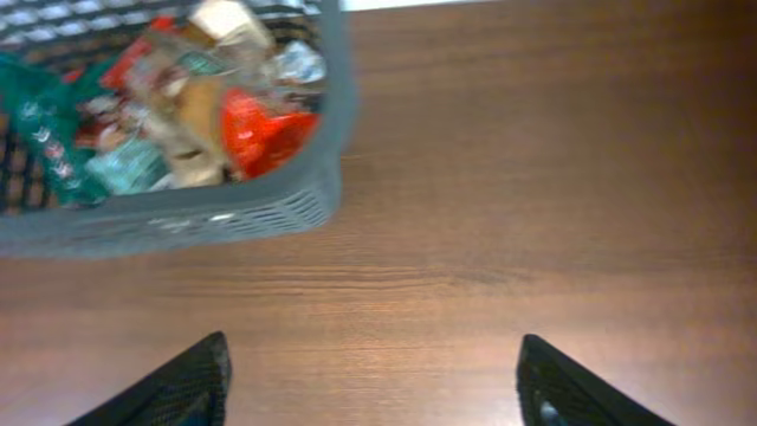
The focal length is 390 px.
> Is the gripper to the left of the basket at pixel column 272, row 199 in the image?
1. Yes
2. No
2. No
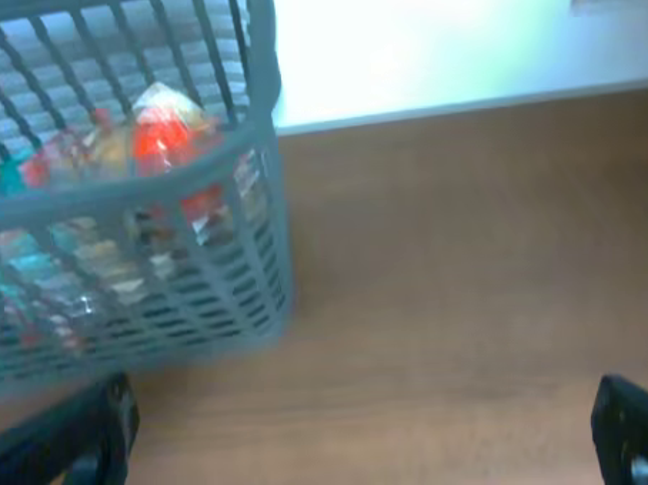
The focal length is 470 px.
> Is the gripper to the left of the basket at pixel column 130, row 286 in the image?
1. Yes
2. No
2. No
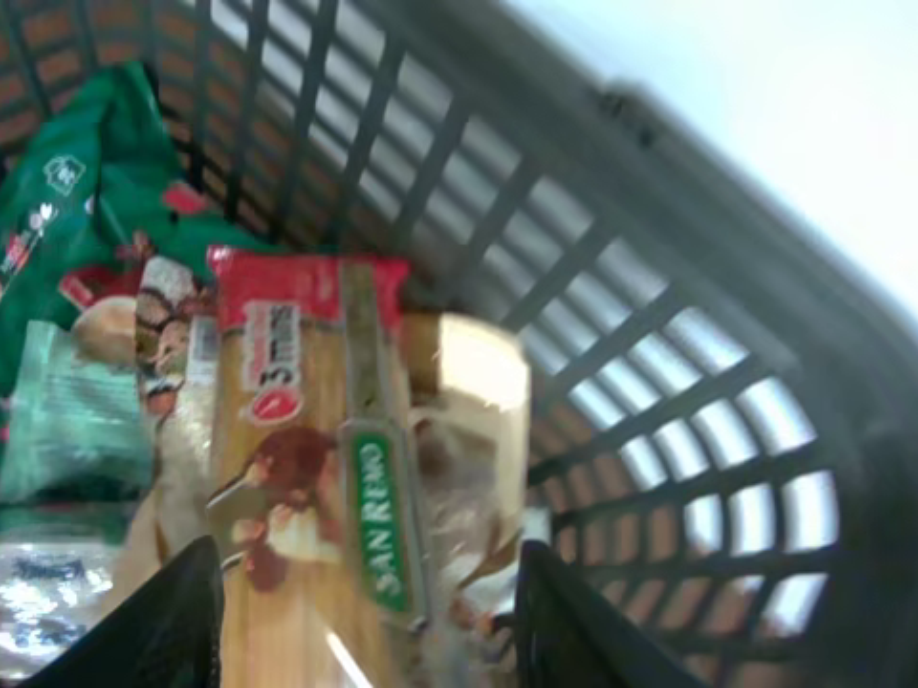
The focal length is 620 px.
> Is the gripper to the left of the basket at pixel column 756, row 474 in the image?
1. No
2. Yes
2. Yes
